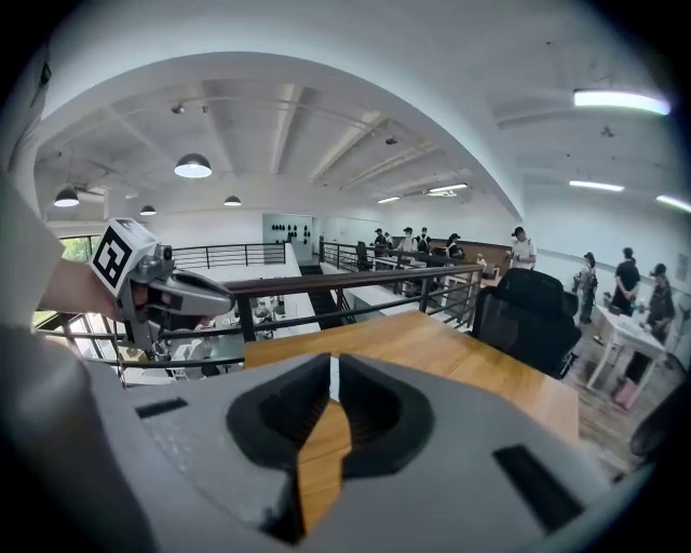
(1) which one closer to camera, the spot at column 293, row 235 or the spot at column 419, row 271?
Solution: The spot at column 419, row 271
(2) Checking: how far is the spot at column 266, row 309 from the spot at column 349, row 183 in feet?
Solution: 19.2 feet
(3) The spot at column 349, row 183 closer than 40 feet to the lens? Write 1 for yes and 0 for no.
Solution: 1
(4) camera to the spot at column 403, row 202 distance pls
Answer in feet.
Solution: 20.9 feet
(5) Determine the distance from the spot at column 403, row 202 to the spot at column 293, row 235. Answer in feet.
Solution: 16.0 feet
